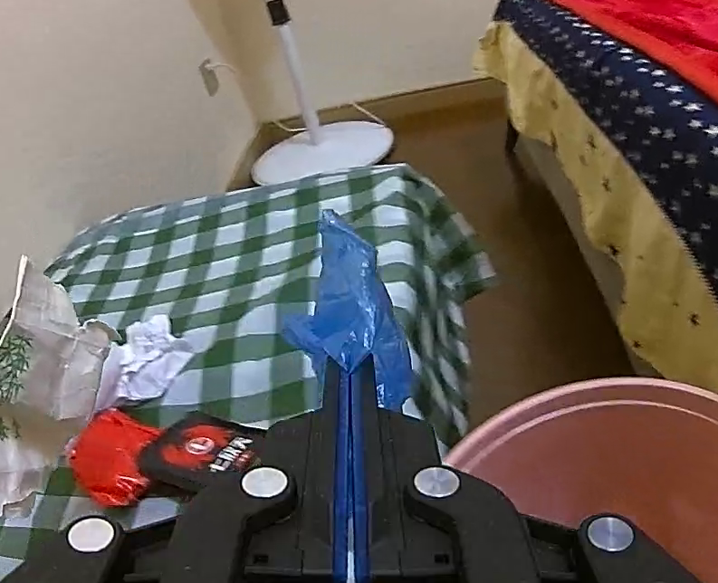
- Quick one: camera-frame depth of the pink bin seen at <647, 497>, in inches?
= 13.8
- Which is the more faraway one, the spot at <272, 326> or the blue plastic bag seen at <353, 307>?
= spot at <272, 326>
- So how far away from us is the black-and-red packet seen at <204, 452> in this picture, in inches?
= 13.5
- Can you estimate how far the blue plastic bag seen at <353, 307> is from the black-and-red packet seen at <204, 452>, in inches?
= 9.8
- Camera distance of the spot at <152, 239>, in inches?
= 24.9
